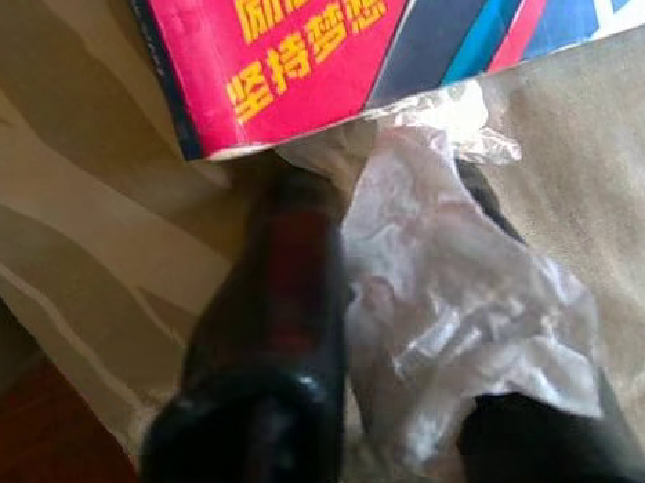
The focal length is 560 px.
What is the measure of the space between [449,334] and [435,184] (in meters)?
0.03

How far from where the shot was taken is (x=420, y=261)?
0.07 meters

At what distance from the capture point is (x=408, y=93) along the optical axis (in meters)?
0.08

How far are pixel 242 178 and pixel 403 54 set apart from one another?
1.55 inches

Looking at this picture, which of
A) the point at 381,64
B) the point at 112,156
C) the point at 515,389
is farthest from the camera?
the point at 112,156

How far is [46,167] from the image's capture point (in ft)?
0.34

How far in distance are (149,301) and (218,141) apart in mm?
49

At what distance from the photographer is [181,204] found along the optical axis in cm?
10.8

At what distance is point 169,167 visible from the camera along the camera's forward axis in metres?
0.10

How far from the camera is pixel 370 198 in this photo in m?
0.09

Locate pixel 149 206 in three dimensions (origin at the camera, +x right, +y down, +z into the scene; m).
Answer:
(-0.033, -0.007, 0.107)

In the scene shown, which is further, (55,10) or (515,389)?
(55,10)

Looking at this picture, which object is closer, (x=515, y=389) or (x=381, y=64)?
(x=515, y=389)

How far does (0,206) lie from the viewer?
111 millimetres

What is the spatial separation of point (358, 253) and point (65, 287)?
7.0 cm

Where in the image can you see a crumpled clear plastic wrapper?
(460, 302)

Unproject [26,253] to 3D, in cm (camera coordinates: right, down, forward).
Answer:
(-6.0, 0.2, 11.6)

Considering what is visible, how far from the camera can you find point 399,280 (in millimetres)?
72
